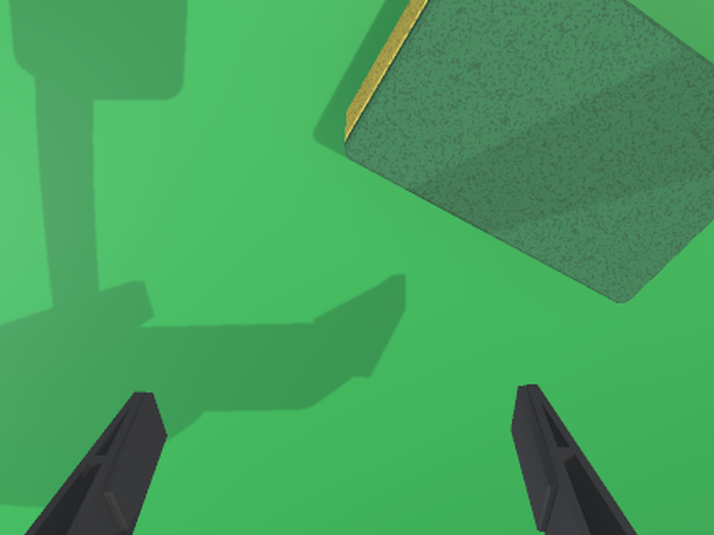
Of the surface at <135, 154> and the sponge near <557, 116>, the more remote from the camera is the surface at <135, 154>.
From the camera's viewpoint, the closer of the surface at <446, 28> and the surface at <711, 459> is the surface at <446, 28>.
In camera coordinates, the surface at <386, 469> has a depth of 279 mm.
